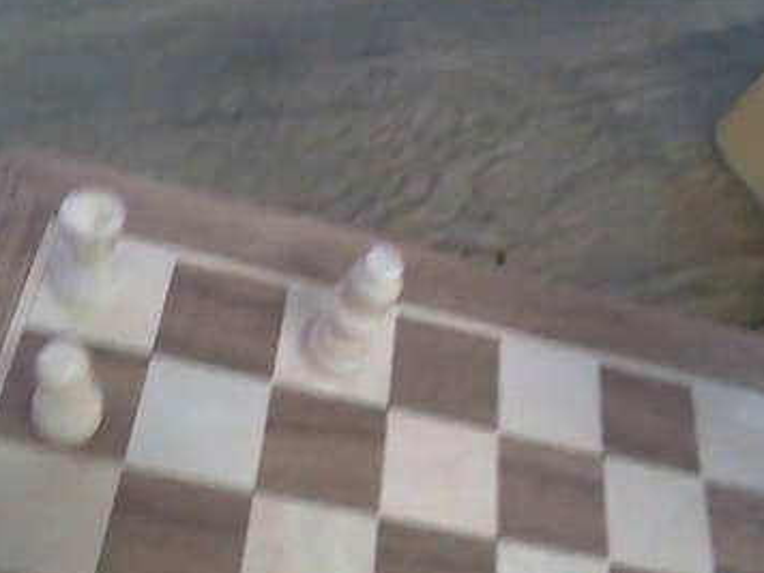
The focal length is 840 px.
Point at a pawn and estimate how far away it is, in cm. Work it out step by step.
Pixel: (65, 408)
Edge pixels: (35, 393), (101, 393)
Apparent span = 101 - 35 = 66 px
True span ≈ 1.5 cm
Distance from the camera = focal length * true span / apparent span = 840 * 1.5 / 66 = 19.1 cm
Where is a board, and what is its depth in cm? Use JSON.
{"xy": [670, 516], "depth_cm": 22.5}
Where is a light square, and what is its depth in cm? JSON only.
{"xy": [307, 552], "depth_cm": 19.4}
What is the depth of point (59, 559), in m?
0.179
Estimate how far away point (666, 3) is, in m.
0.387
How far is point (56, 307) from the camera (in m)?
0.207
